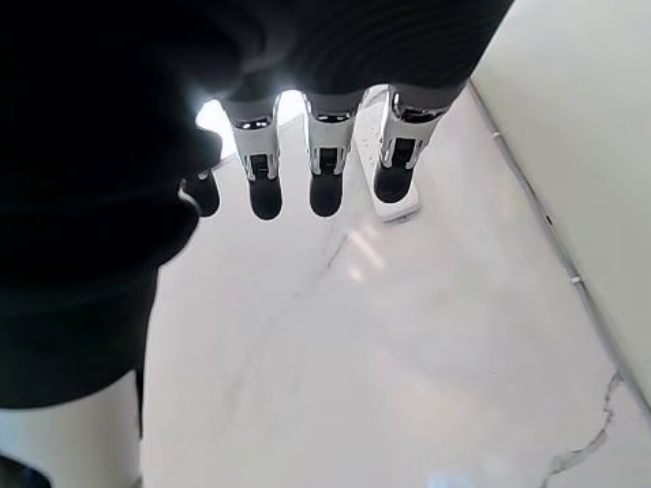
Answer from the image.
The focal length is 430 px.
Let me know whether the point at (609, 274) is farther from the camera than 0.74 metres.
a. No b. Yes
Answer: a.
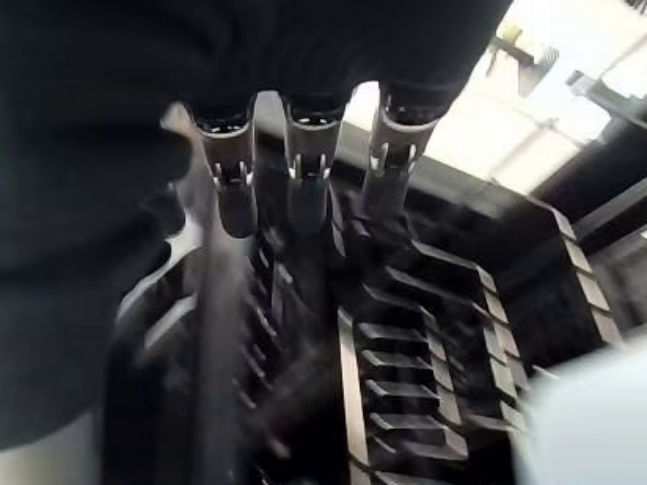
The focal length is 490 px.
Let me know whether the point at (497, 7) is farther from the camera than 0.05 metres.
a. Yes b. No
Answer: a.
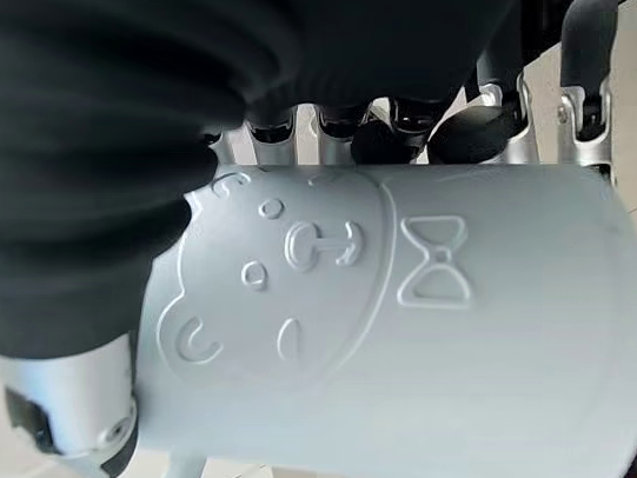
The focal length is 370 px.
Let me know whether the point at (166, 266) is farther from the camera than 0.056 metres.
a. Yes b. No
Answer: a.
